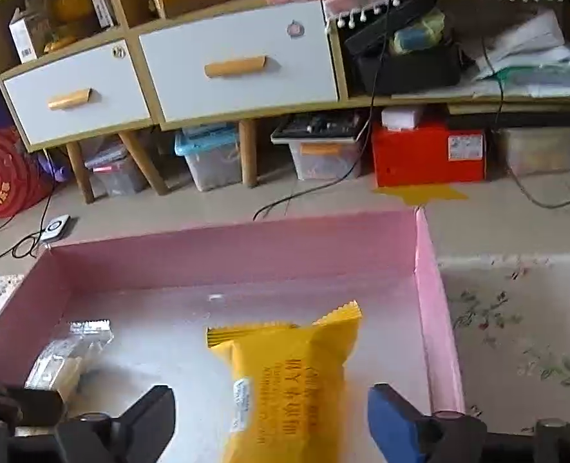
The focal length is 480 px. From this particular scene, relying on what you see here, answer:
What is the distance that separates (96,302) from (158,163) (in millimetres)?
865

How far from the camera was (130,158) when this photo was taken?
111.0 cm

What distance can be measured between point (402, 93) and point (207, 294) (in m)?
0.675

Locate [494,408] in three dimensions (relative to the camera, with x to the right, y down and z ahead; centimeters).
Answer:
(9.9, 8.0, 19.8)

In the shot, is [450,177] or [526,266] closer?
[526,266]

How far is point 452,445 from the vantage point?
3.08 inches

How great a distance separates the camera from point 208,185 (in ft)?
3.602

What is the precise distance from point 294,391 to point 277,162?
0.945m

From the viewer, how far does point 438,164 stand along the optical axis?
0.919 metres

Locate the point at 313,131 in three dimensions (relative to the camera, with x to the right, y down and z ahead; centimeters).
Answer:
(5.7, -20.0, 94.6)

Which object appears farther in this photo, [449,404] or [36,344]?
[36,344]

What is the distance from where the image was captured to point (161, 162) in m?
1.129

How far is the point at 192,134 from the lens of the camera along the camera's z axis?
3.417 feet

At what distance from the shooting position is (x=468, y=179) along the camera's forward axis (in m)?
0.923

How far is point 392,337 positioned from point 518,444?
0.551 ft

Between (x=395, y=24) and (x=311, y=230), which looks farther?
(x=395, y=24)

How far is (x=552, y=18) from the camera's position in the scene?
2.463 ft
